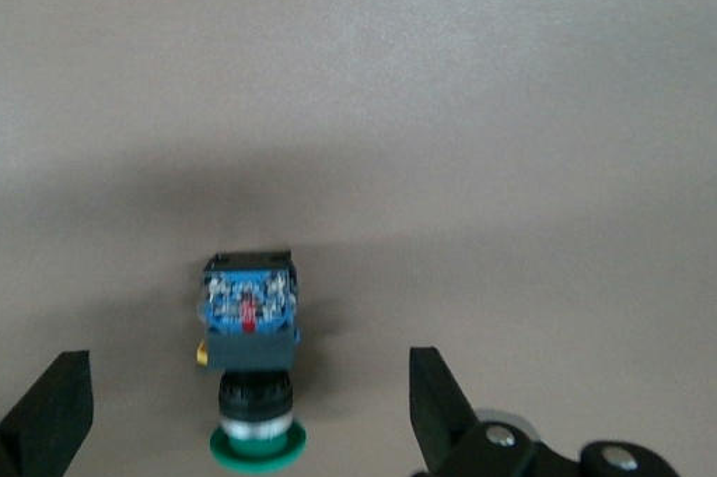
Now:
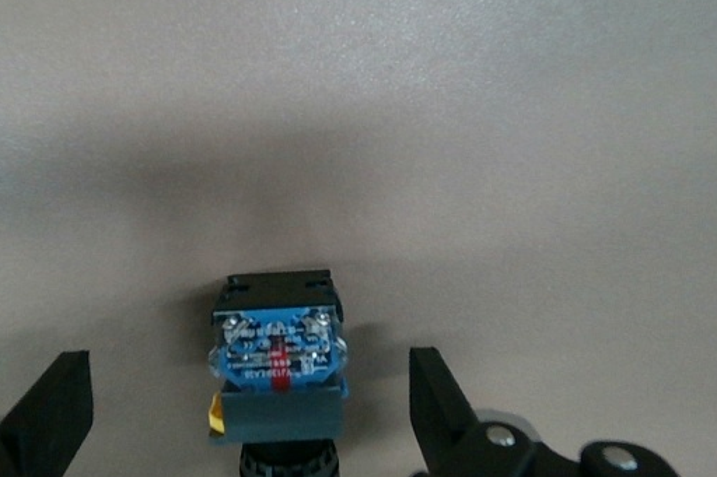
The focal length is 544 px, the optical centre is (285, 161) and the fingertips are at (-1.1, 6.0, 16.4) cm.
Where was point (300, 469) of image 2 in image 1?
[261, 391]
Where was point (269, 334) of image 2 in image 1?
[240, 291]
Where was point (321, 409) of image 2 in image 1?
[277, 347]
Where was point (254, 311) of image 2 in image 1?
[231, 272]
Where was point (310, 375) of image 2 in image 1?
[269, 322]
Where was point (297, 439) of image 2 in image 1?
[260, 370]
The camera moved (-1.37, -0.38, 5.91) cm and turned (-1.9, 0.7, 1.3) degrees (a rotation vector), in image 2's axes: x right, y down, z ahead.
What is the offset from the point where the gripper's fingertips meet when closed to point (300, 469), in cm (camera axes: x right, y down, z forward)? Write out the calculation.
In image 1: (261, 391)
Lens distortion: small
With the camera's turn undone = (261, 391) rotated by (1.9, -0.7, -1.3) degrees = (260, 371)
Parallax in y = 371 - 469 = -98 px
Pixels from centre = 371 - 161 = 210 px
Depth = (focal length * move down - pixels from centre * move ahead) / parallax = (544 * (-0.38) - 210 * 5.91) / (-98) = (-206.72 - 1241.1) / (-98) = -1447.82 / (-98) = 14.8 cm
Right of the camera = (x - centre x) * depth / focal length = (300 - 285) * 14.8 / 544 = 0.4 cm
Down from the camera = (y - centre y) * depth / focal length = (469 - 161) * 14.8 / 544 = 8.4 cm
From the fingertips = (right, down, depth) - fingertips = (0.4, 8.4, 14.8) - (-1.1, 6.0, 16.4) = (1.5, 2.4, -1.6) cm
Between the fingers? no
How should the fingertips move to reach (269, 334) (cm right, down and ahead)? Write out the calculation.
In image 1: (240, 291)
Lens distortion: small
With the camera's turn undone = (240, 291) rotated by (1.9, -0.7, -1.3) degrees = (236, 273)
Parallax in y = 273 - 334 = -61 px
Pixels from centre = 273 - 161 = 112 px
Depth = (focal length * move down - pixels from centre * move ahead) / parallax = (544 * (-0.38) - 112 * 5.91) / (-61) = (-206.72 - 661.92) / (-61) = -868.64 / (-61) = 14.2 cm
Right of the camera = (x - centre x) * depth / focal length = (269 - 285) * 14.2 / 544 = -0.4 cm
Down from the camera = (y - centre y) * depth / focal length = (334 - 161) * 14.2 / 544 = 4.5 cm
From the fingertips = (right, down, depth) - fingertips = (-0.4, 4.5, 14.2) - (-1.1, 6.0, 16.4) = (0.7, -1.5, -2.2) cm
Between the fingers? maybe
